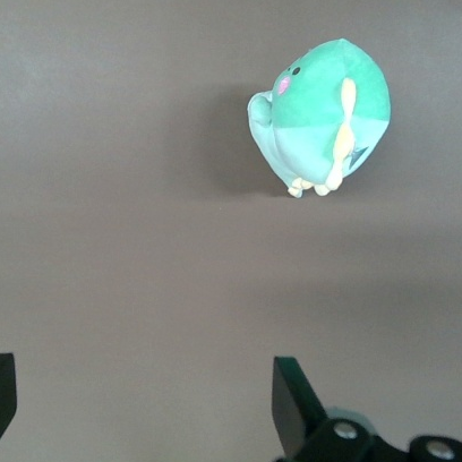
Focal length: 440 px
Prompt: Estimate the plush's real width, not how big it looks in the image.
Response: 10.9 cm

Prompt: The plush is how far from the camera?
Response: 37.0 cm

